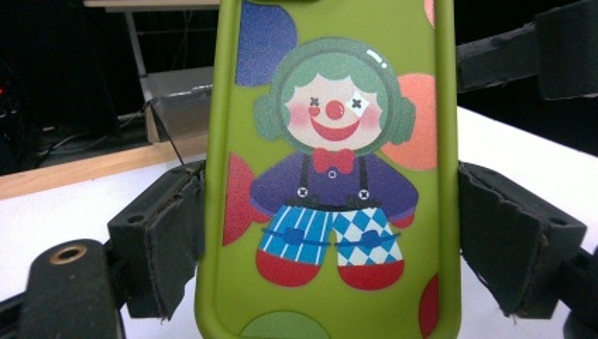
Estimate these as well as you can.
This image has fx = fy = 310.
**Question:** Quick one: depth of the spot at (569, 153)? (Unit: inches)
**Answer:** 17.4 in

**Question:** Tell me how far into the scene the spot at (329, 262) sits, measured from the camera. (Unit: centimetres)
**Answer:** 8.2 cm

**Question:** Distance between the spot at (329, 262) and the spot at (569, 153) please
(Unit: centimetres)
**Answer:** 52.8 cm

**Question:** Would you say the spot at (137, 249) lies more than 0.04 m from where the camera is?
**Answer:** Yes

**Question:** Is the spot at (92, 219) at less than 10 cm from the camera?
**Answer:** No

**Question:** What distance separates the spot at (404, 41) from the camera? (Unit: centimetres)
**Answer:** 9.0 cm

